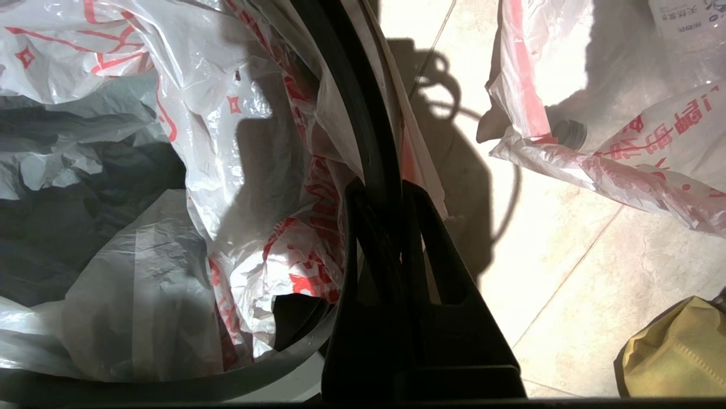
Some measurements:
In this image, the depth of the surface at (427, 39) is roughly 36.1 cm.
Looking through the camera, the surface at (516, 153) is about 32.4 cm away.
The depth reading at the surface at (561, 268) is 47.9 cm.
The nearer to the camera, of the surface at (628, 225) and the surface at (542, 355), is the surface at (628, 225).
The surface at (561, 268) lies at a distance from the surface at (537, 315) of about 8.0 cm.
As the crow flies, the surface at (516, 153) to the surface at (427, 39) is 14.4 cm.
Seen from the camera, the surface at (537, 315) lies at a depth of 51.2 cm.
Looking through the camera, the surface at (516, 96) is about 33.0 cm away.
